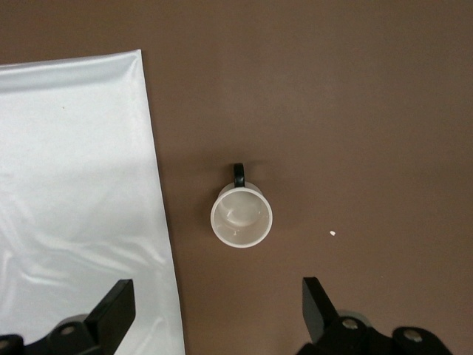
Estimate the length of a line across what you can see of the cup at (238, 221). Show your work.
Real size ≈ 10.2 cm
Opposite edges: (227, 244), (256, 188)
Apparent size = √((256 − 227)² + (244 − 188)²) = 63 px
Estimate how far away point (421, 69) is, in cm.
48.4
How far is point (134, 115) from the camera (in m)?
0.49
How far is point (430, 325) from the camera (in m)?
0.57
